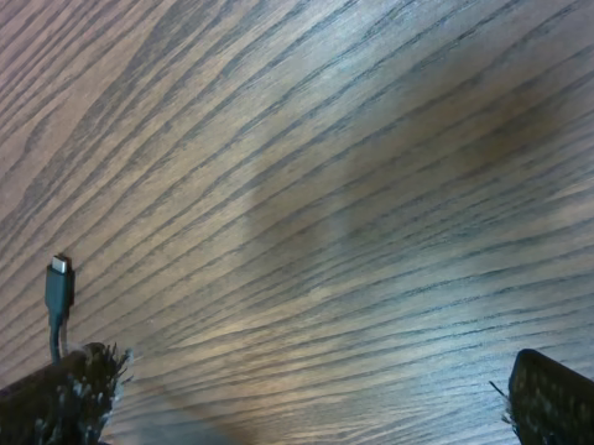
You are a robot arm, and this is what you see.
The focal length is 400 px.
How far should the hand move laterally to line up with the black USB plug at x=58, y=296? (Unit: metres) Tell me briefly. It's 0.136 m to the left.
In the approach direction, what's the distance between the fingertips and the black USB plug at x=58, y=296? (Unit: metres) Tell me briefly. About 0.100 m along the axis.
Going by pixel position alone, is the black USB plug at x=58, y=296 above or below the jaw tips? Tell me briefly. In the photo, the black USB plug at x=58, y=296 is above the jaw tips.
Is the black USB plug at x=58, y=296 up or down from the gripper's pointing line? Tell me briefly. Go down.
